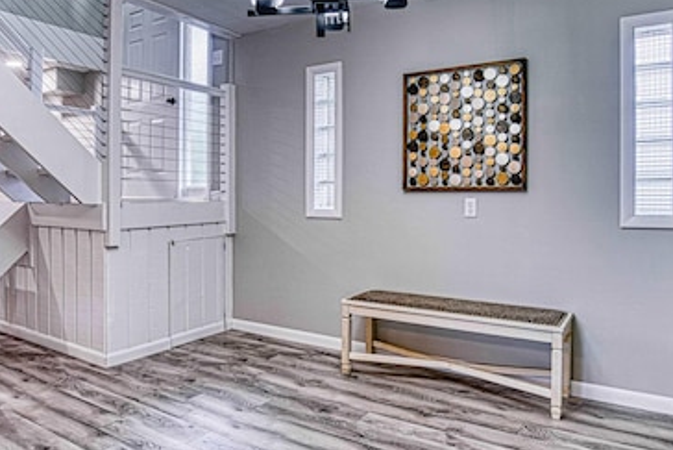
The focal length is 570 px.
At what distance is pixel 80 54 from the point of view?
549cm

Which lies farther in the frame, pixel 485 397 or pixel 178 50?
pixel 178 50

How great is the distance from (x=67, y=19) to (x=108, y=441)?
14.1 feet

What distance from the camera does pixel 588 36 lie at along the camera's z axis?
3302mm

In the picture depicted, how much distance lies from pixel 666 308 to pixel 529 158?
1.09m

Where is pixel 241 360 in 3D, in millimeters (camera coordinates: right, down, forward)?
(-683, 954, 4044)

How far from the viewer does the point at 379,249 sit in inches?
160

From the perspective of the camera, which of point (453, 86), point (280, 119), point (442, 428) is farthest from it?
point (280, 119)

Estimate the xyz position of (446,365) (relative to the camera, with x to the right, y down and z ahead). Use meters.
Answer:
(0.65, 0.84, 3.49)

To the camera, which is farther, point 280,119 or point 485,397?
point 280,119

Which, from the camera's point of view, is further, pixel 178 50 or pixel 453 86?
pixel 178 50

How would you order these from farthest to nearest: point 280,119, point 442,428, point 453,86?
point 280,119, point 453,86, point 442,428

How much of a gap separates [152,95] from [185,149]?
76cm

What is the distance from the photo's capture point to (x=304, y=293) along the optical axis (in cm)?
444

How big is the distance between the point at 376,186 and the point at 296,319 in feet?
4.13

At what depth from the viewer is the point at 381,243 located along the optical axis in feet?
13.3

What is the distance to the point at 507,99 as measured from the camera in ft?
11.6

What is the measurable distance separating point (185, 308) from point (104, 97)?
171cm

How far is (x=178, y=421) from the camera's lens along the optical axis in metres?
2.98

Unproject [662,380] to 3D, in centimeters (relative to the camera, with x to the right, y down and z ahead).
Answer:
(176, 84, 321)

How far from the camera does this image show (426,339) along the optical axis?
12.8ft

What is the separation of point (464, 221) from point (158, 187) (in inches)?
105

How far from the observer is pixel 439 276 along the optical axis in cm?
385
